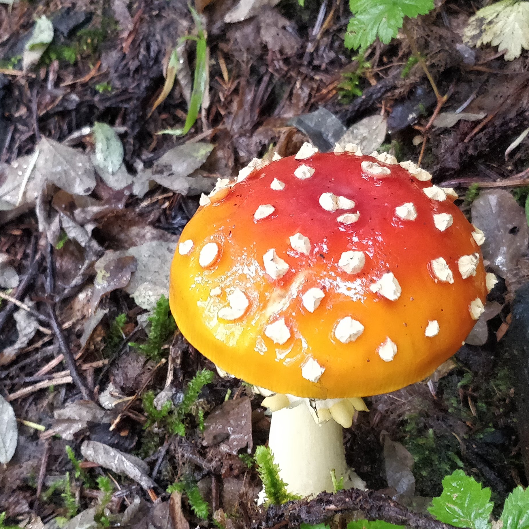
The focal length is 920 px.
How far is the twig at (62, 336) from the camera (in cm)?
44.2
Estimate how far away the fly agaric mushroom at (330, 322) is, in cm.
38.0
